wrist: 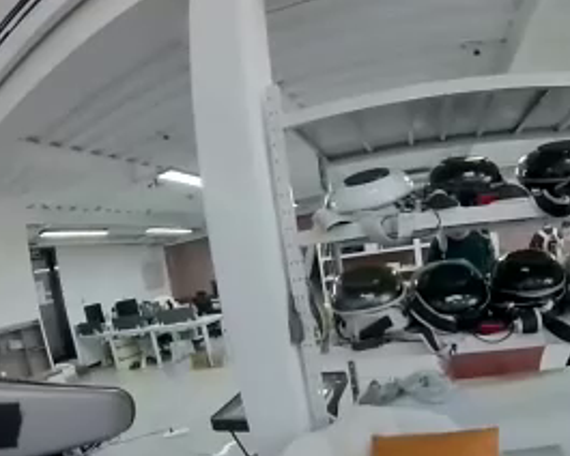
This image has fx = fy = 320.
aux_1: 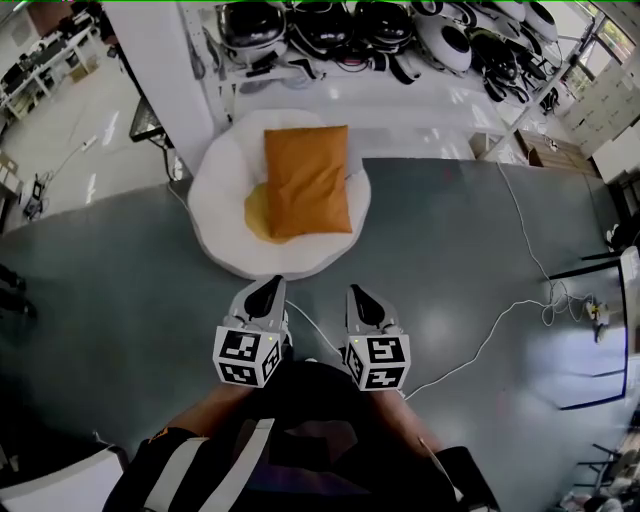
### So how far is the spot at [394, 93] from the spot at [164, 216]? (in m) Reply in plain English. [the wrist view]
Close to 5.36 m.

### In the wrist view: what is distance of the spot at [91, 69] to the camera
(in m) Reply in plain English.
Roughly 2.19 m.

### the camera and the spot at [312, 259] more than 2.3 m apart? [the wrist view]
No.

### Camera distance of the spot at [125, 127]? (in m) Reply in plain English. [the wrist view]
Around 3.13 m.

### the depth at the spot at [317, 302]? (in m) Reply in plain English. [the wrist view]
1.14 m, roughly.

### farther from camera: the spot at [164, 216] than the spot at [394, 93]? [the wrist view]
Yes.

